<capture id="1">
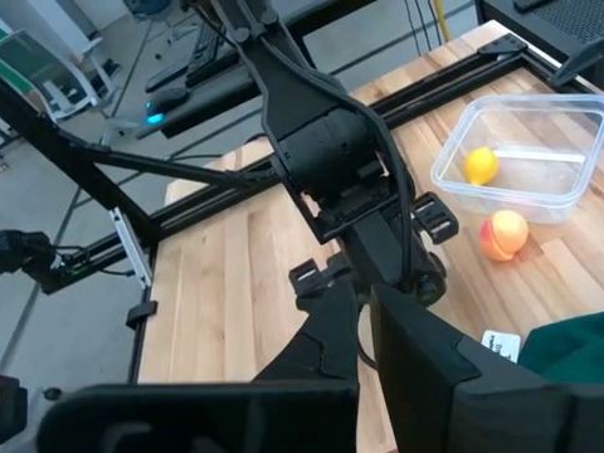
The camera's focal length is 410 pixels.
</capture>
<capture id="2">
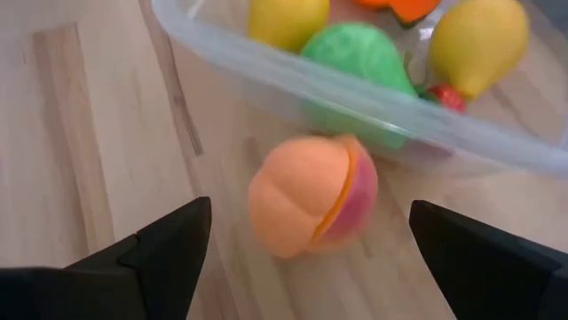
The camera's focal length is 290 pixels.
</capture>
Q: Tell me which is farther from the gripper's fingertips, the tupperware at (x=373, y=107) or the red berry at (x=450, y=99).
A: the red berry
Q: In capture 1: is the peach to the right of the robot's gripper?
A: yes
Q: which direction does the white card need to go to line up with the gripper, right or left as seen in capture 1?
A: left
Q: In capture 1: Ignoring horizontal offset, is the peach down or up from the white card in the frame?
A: up
